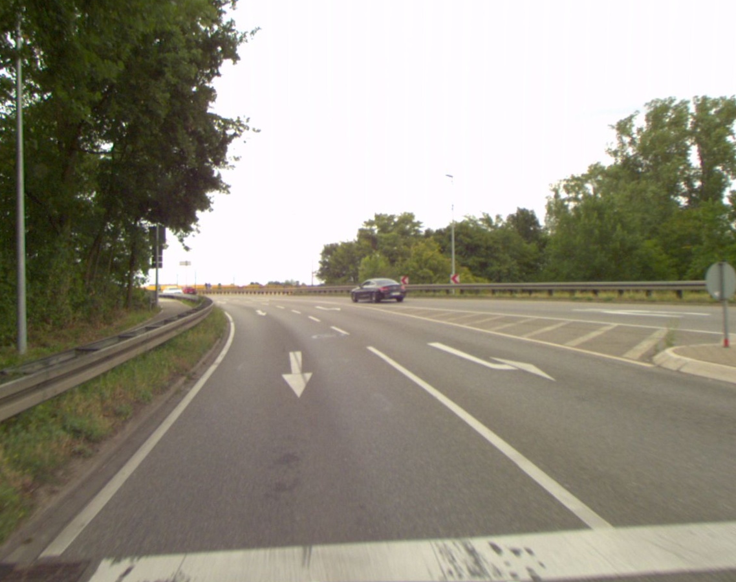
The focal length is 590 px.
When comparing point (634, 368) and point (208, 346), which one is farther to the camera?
point (208, 346)

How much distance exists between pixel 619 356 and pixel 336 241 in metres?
54.5

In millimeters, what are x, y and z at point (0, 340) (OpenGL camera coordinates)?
(-7810, -1056, -11812)

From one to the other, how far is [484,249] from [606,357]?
5220cm

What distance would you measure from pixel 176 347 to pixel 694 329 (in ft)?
39.3

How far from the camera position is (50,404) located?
5.46 meters

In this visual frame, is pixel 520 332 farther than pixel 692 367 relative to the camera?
Yes

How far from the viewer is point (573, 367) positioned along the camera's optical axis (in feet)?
32.3

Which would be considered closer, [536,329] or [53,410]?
[53,410]

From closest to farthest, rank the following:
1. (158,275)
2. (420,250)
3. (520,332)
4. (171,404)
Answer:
(171,404) → (520,332) → (158,275) → (420,250)

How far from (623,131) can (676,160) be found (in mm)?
9088

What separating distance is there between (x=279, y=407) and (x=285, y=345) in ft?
23.7

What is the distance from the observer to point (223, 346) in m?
15.3

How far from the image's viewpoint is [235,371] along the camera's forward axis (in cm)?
1083

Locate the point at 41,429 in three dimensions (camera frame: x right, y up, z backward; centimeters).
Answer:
(-309, -130, -529)

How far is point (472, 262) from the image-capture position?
60.5 meters

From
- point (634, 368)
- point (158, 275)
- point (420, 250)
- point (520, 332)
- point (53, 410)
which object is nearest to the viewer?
point (53, 410)

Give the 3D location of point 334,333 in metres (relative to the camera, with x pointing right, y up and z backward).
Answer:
(-1.04, -1.20, -16.87)

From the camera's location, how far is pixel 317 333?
17354mm

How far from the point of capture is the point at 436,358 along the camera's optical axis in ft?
36.4

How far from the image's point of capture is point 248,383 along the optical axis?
9498 millimetres

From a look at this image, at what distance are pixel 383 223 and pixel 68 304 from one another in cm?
5118

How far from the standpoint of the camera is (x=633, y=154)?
7982 cm
